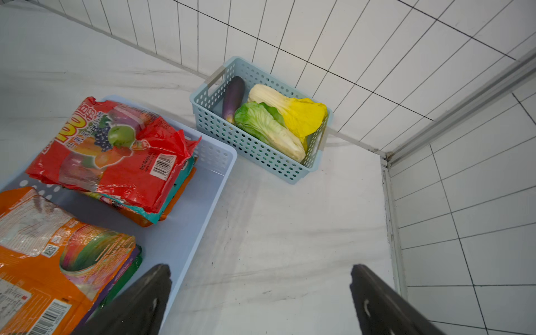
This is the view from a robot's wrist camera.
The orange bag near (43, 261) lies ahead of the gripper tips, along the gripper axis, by 7.8 centimetres.
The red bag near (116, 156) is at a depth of 24.4 centimetres.
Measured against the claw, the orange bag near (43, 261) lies left.
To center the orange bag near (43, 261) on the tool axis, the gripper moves 24.3 centimetres left and 9.3 centimetres down.
